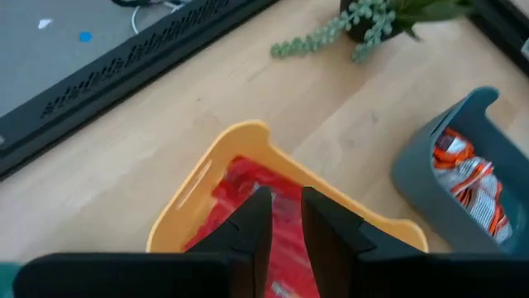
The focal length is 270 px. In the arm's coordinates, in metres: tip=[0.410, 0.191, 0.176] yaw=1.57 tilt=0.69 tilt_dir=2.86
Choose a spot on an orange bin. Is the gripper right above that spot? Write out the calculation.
Orange bin: pixel (243, 141)
Spot straight below the gripper: (240, 221)
Gap right in the image ≈ -0.005 m
Gap up in the image ≈ 0.067 m
Image right, in the arm's axes = (cos(yaw), sin(yaw)) = (cos(1.57), sin(1.57)) = (0.001, 1.000)
Image up, in the arm's axes = (-sin(yaw), cos(yaw)) = (-1.000, 0.001)
Move = gap right × image right + gap up × image up = -0.005 × (0.001, 1.000) + 0.067 × (-1.000, 0.001) = (-0.067, -0.005) m
Goal = tip + move = (0.410, 0.191) + (-0.067, -0.005) = (0.343, 0.186) m
Distance to move = √((-0.067)² + (-0.005)²) = 0.067 m
Lined up (within 0.02 m)? 0.067 ≥ 0.02, so no
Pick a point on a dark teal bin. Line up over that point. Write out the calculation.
Dark teal bin: pixel (432, 199)
Spot straight below the gripper: (240, 221)
Gap right in the image ≈ 0.193 m
Gap up in the image ≈ 0.020 m
Image right, in the arm's axes = (cos(yaw), sin(yaw)) = (cos(1.57), sin(1.57)) = (0.001, 1.000)
Image up, in the arm's axes = (-sin(yaw), cos(yaw)) = (-1.000, 0.001)
Move = gap right × image right + gap up × image up = 0.193 × (0.001, 1.000) + 0.020 × (-1.000, 0.001) = (-0.020, 0.193) m
Goal = tip + move = (0.410, 0.191) + (-0.020, 0.193) = (0.390, 0.384) m
Distance to move = √((-0.020)² + 0.193²) = 0.194 m
Already lined up (within 0.02 m)? 0.194 ≥ 0.02, so no
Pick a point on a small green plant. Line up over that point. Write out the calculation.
Small green plant: pixel (390, 13)
Spot straight below the gripper: (240, 221)
Gap right in the image ≈ 0.152 m
Gap up in the image ≈ 0.220 m
Image right, in the arm's axes = (cos(yaw), sin(yaw)) = (cos(1.57), sin(1.57)) = (0.001, 1.000)
Image up, in the arm's axes = (-sin(yaw), cos(yaw)) = (-1.000, 0.001)
Move = gap right × image right + gap up × image up = 0.152 × (0.001, 1.000) + 0.220 × (-1.000, 0.001) = (-0.220, 0.152) m
Goal = tip + move = (0.410, 0.191) + (-0.220, 0.152) = (0.190, 0.343) m
Distance to move = √((-0.220)² + 0.152²) = 0.267 m
Already lined up (within 0.02 m)? 0.267 ≥ 0.02, so no
